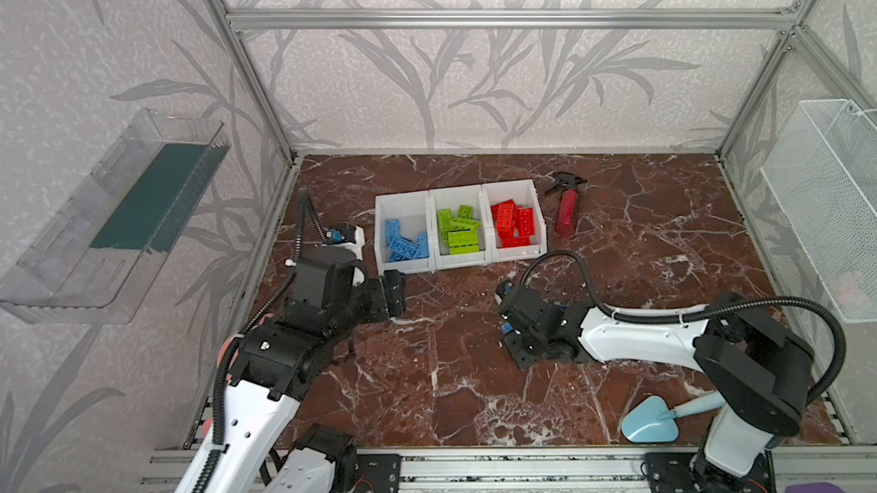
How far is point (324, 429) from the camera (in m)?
0.69
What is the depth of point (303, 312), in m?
0.53
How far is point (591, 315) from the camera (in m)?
0.64
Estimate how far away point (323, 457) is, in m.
0.64
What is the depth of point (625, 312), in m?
0.59
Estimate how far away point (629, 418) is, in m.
0.81
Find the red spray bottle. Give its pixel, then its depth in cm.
(568, 202), 107.7 cm
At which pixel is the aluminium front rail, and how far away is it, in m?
(604, 491), 0.743 m
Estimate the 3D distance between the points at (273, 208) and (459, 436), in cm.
73.9
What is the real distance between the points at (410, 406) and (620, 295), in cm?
47.6
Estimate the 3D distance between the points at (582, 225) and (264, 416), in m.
0.79
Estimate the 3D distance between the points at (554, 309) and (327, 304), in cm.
34.3
